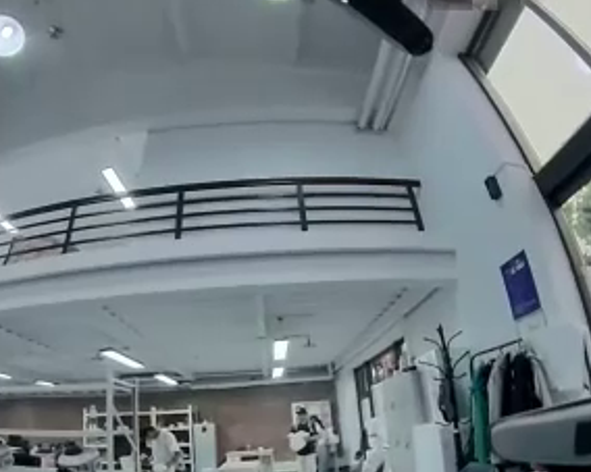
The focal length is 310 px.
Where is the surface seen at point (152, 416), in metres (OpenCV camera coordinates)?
(-3.244, 3.826, 5.768)

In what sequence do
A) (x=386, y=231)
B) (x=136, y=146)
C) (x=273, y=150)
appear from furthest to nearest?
(x=136, y=146)
(x=273, y=150)
(x=386, y=231)

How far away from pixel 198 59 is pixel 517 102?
386.8 cm

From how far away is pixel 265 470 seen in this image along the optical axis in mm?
5289

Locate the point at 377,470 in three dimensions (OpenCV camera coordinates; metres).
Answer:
(1.138, 3.008, 3.264)

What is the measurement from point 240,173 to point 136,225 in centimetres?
129.8

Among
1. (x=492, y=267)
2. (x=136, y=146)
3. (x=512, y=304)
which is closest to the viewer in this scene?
(x=512, y=304)

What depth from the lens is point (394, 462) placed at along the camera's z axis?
2865mm

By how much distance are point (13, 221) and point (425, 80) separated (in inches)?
202.71

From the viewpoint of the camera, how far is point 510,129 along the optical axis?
2.565 metres

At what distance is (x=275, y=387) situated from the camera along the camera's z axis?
6.167 metres

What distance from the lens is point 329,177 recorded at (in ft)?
11.850

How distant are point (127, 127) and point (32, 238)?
1816mm

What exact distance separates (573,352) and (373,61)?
4.412 meters

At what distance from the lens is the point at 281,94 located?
4.267m

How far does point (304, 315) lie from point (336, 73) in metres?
3.453

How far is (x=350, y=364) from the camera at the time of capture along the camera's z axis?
5.846 meters

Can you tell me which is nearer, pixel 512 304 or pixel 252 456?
pixel 512 304

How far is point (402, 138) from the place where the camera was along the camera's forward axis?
13.737 feet

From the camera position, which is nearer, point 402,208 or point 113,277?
point 113,277

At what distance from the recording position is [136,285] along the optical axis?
2.602m

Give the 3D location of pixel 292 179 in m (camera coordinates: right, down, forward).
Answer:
(-0.033, -0.610, 3.536)

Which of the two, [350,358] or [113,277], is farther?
[350,358]
